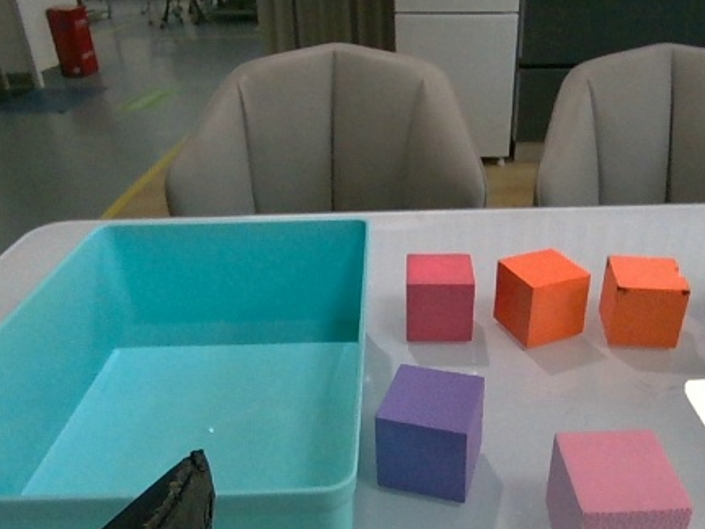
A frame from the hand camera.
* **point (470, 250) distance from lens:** 74.9 centimeters
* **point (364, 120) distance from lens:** 104.7 centimeters
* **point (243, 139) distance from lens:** 106.2 centimeters
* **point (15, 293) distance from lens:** 70.7 centimeters
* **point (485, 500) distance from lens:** 40.3 centimeters
